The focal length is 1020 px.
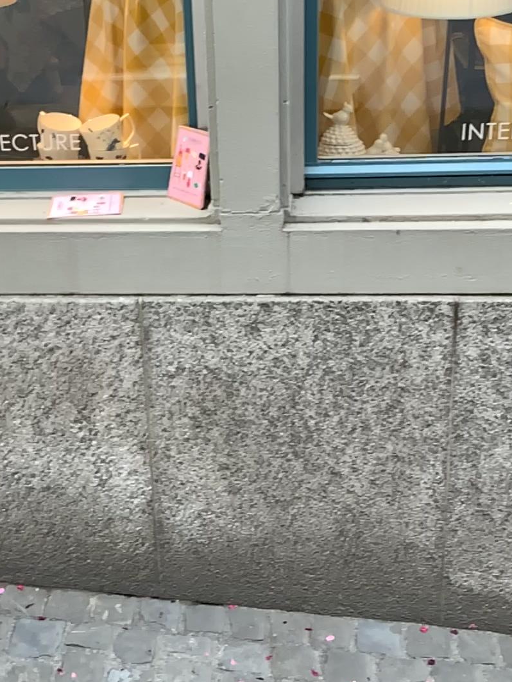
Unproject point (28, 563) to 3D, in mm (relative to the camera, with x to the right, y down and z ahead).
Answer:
(-512, 499, 2305)

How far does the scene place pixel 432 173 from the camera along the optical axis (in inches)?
80.6

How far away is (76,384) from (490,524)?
0.92 m

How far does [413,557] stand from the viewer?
225 cm

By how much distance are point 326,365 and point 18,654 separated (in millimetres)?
869

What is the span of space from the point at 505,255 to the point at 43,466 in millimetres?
1057

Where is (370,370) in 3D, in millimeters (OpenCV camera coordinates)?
(228, 58, 2066)

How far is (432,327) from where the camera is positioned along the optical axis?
79.8 inches

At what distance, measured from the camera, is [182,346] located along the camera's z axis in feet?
6.78

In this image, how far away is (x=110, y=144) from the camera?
2311 millimetres

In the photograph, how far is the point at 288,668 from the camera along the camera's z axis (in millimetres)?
2151

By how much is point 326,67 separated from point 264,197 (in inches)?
17.4

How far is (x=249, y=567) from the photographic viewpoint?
228 centimetres

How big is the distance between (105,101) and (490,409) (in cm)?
115

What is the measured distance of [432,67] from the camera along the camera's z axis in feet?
7.84

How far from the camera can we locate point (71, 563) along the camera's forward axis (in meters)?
2.30

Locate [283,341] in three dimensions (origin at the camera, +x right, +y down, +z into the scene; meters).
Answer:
(0.05, 0.00, 2.05)
